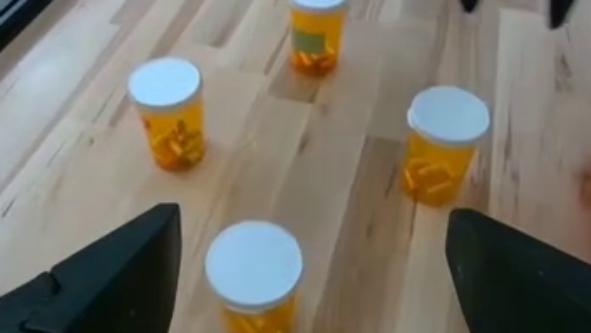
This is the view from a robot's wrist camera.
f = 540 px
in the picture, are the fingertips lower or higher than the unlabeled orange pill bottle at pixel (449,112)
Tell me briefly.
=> The fingertips are lower in the picture.
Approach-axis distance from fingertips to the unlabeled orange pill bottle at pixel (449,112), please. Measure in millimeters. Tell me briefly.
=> 204 mm along the approach axis.
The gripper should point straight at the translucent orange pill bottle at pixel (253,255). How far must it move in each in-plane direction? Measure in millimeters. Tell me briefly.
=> 20 mm to the left and 80 mm down, roughly.
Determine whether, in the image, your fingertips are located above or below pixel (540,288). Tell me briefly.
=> The fingertips appear above pixel (540,288) in the image.
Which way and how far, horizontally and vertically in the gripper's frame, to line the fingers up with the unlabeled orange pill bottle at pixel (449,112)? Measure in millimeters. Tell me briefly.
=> It's 91 mm to the right and 36 mm down.
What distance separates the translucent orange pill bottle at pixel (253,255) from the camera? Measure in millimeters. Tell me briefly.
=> I'd say 252 mm.
